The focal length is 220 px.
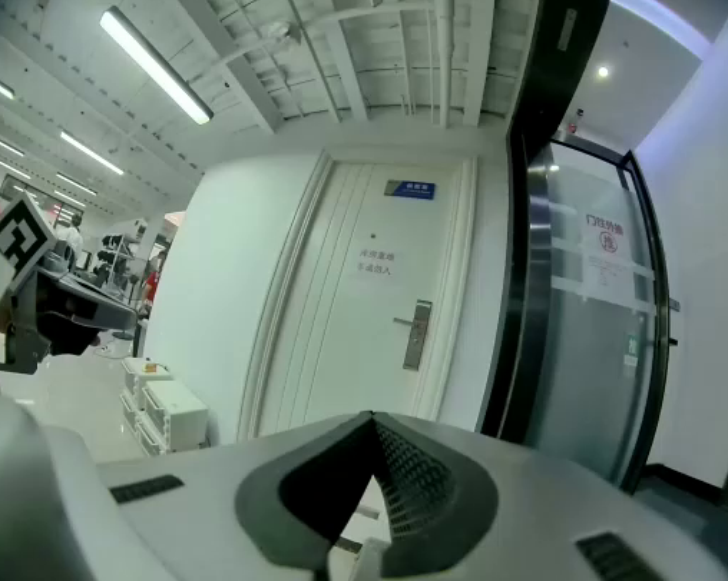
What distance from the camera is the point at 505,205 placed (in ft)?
3.612

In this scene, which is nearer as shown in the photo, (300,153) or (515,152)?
(515,152)

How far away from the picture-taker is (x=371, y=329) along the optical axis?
107.6cm

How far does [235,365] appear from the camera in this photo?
3.703 feet

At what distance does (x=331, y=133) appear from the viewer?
62.20 inches

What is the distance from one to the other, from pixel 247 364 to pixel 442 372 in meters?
1.050

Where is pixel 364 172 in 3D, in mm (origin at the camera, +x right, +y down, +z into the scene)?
(0, -809, 1403)

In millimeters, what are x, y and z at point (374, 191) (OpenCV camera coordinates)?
(65, -637, 1334)

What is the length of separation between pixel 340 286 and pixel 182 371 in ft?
4.197

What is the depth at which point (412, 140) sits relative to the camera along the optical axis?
138.9cm

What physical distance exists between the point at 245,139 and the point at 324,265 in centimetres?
183.3

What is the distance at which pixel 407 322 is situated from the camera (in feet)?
3.429

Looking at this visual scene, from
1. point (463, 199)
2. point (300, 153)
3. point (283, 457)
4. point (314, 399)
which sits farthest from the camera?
point (300, 153)

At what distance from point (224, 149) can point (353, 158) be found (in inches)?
62.64

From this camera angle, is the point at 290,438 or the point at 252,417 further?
the point at 252,417

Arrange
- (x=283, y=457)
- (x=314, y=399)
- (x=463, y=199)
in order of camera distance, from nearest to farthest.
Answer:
(x=283, y=457)
(x=314, y=399)
(x=463, y=199)

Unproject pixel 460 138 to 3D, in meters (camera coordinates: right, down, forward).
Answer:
(0.677, -1.117, 1.326)

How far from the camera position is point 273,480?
4.8 centimetres

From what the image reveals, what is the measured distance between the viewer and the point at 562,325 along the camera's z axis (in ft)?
2.285

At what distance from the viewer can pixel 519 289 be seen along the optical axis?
84.6 cm

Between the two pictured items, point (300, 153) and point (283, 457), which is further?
point (300, 153)

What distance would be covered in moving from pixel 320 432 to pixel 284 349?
1175 millimetres

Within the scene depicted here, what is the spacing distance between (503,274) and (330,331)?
952 mm
